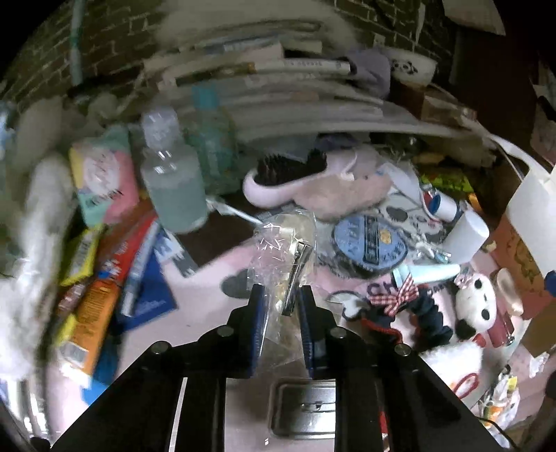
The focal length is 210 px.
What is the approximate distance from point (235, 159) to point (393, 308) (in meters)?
0.197

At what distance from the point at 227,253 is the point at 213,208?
0.057 m

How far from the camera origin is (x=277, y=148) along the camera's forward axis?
0.657ft

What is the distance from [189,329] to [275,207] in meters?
0.133

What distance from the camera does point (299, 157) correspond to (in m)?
0.193

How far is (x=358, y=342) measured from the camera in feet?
0.231

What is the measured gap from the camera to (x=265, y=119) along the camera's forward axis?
0.205 m

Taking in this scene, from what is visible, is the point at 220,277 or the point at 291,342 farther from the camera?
the point at 220,277

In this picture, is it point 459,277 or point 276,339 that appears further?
point 459,277

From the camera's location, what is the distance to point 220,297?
5.73 inches

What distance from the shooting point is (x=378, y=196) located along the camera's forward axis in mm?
201

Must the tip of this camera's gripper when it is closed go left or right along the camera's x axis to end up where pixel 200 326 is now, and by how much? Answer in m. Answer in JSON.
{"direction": "left", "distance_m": 0.052}

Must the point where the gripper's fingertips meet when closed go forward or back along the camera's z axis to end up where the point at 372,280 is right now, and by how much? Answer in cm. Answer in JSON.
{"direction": "forward", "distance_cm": 3.2}

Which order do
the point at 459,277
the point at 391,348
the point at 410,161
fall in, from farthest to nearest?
the point at 410,161 → the point at 459,277 → the point at 391,348

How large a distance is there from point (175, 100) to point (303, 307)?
263mm

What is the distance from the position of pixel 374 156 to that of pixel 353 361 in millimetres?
286

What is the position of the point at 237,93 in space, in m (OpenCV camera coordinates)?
(-0.044, -0.158, 0.195)

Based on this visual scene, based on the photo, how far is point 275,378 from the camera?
0.357ft

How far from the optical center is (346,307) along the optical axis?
0.146m

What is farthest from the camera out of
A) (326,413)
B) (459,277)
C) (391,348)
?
(459,277)

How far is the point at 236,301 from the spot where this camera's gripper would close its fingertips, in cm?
3.4

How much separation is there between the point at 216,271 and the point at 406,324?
156mm

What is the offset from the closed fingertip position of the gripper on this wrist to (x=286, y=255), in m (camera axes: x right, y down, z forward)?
(0.006, -0.023, 0.003)

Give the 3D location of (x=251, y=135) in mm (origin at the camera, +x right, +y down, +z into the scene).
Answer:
(-27, -106, 206)

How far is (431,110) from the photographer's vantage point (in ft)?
0.738

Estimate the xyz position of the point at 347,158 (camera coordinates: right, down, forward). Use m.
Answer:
(0.083, -0.093, 0.234)

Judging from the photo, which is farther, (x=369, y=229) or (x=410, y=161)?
(x=410, y=161)
